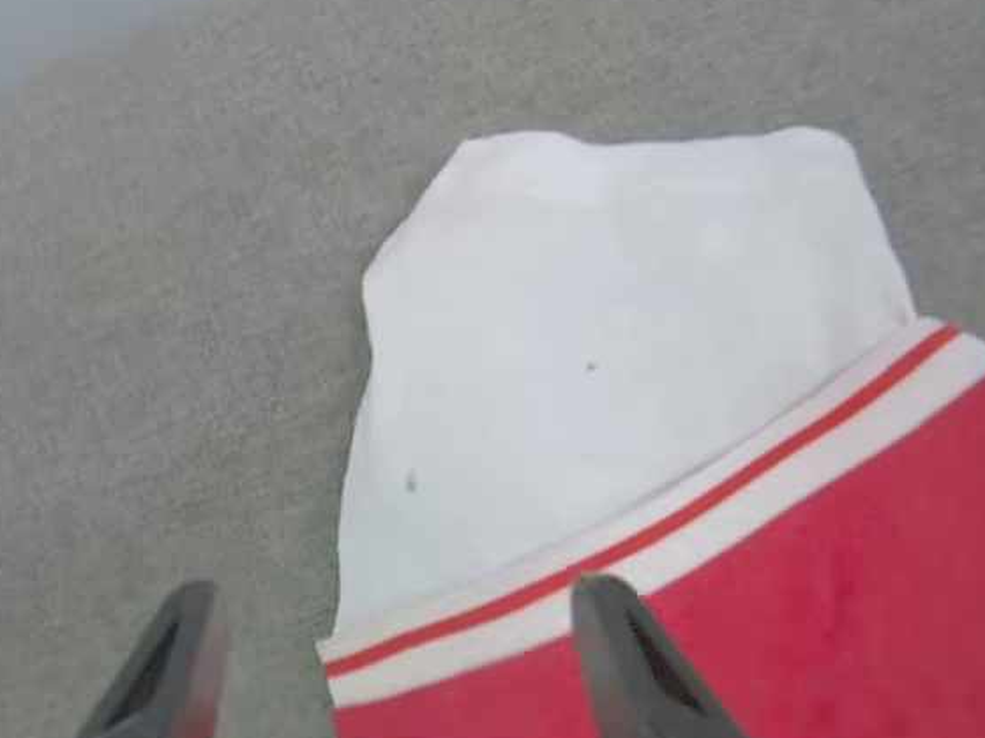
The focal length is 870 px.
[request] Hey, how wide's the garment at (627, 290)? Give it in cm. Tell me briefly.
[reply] I'd say 15.2 centimetres.
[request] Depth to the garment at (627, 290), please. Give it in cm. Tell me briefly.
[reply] 22.4 centimetres from the camera.
